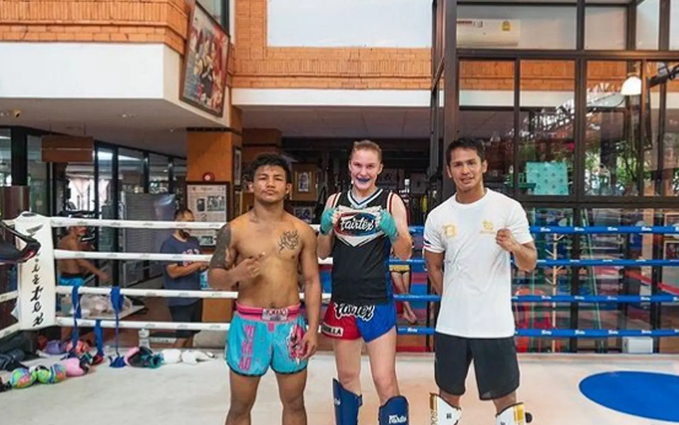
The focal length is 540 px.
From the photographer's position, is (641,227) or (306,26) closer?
(641,227)

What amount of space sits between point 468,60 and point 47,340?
4.24 m

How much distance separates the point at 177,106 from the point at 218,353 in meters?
2.27

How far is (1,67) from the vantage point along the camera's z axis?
4426 millimetres

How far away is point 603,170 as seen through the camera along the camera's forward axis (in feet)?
15.5

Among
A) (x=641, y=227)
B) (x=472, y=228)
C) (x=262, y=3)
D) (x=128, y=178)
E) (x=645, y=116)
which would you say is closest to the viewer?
(x=472, y=228)

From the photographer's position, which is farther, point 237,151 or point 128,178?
point 128,178

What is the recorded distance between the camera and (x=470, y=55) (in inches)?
177

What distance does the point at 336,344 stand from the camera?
8.39 feet

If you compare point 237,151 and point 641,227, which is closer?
point 641,227

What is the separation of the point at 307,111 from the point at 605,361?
15.9 feet

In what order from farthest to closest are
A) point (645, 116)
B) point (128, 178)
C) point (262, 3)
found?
point (128, 178) → point (262, 3) → point (645, 116)

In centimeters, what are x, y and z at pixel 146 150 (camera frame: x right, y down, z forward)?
(-382, -124, 1071)

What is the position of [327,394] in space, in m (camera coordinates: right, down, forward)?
(-0.08, 1.16, 3.47)

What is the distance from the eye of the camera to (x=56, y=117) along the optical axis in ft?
19.2

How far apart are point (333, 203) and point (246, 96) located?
14.8ft

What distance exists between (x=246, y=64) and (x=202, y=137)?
1061mm

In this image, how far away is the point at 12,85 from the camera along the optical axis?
445 centimetres

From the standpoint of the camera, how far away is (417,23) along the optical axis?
6615 mm

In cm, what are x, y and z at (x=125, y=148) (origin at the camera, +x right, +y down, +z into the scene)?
(-392, -117, 993)

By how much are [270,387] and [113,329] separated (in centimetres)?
285

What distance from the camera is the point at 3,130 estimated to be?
6.47 metres

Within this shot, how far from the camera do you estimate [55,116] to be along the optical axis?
19.1 ft
